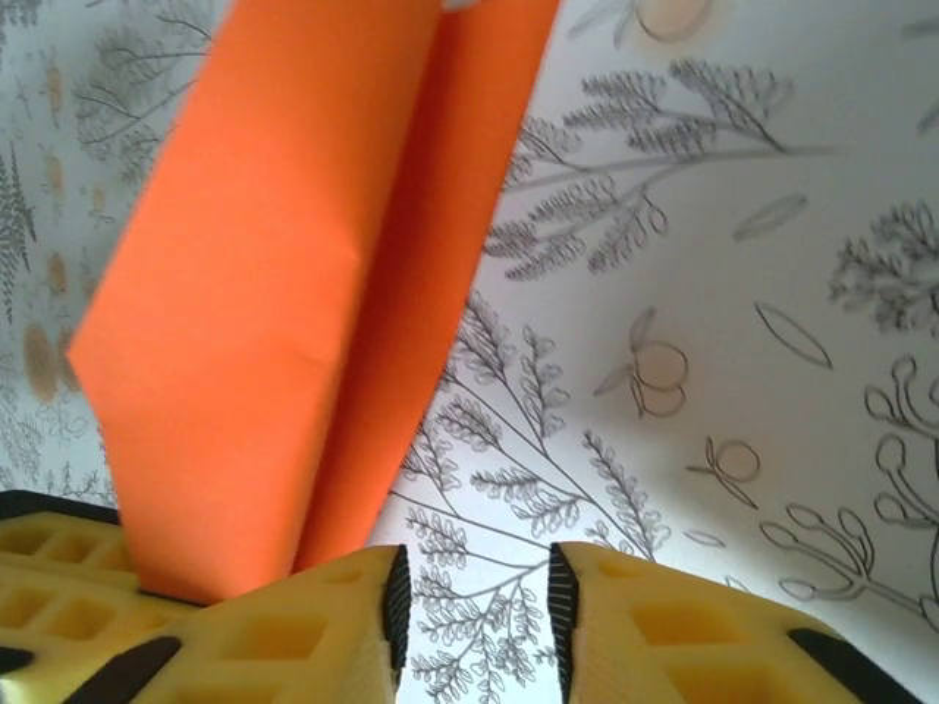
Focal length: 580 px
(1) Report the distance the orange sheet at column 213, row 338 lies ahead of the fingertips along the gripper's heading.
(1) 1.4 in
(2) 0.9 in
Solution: (2)
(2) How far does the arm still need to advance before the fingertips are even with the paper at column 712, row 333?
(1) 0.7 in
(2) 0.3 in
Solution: (1)
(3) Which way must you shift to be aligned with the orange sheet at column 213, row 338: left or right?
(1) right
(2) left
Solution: (2)
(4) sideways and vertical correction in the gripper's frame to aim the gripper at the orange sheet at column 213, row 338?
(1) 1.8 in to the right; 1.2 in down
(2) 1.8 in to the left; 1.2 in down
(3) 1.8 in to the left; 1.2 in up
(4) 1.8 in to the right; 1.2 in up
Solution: (3)
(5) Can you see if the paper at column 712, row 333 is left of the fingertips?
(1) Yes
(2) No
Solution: (2)
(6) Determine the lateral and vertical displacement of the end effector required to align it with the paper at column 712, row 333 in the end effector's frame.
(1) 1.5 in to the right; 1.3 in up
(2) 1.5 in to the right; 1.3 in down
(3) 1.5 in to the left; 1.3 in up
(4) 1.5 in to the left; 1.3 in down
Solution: (1)
